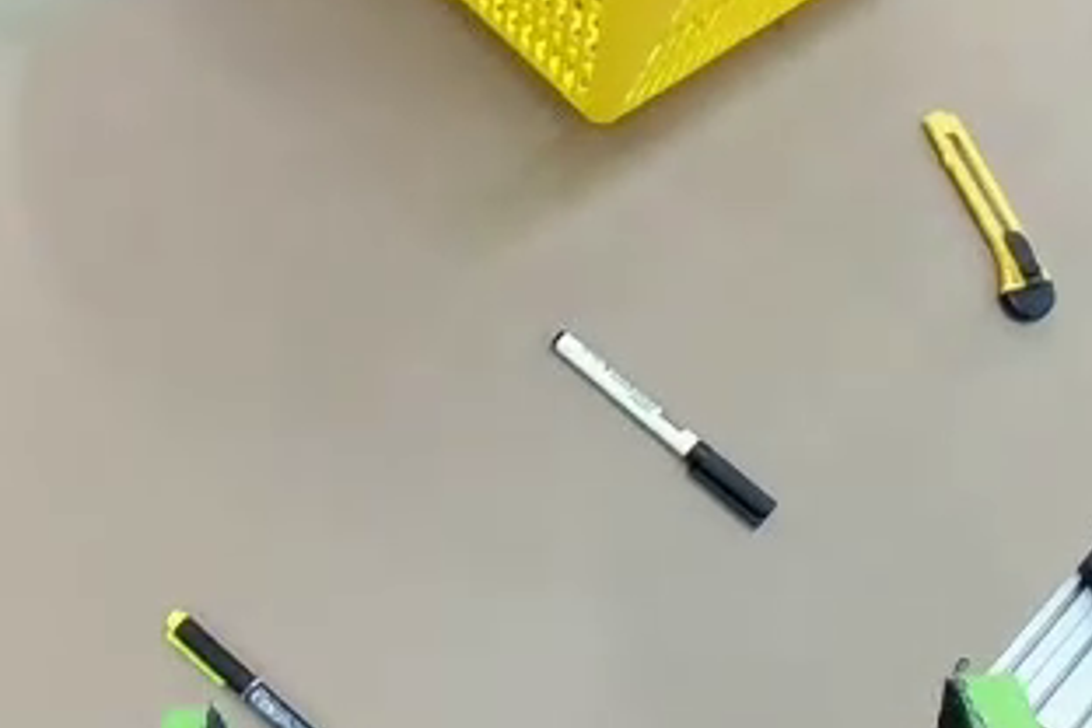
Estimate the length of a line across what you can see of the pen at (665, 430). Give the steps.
Actual size ≈ 13.7 cm
Edge pixels: (555, 336), (765, 516)
Size in pixels = √((765 - 555)² + (516 - 336)²) = 277 px
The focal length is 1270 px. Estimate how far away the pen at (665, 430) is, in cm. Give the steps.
Depth = focal length · actual size / size in pixels = 1270 · 13.7 / 277 = 62.8 cm
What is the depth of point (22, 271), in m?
0.603
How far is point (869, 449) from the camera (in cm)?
63.8
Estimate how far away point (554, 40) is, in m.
0.663
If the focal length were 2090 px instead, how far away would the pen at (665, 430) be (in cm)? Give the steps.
Depth = focal length · actual size / size in pixels = 2090 · 13.7 / 277 = 103.4 cm
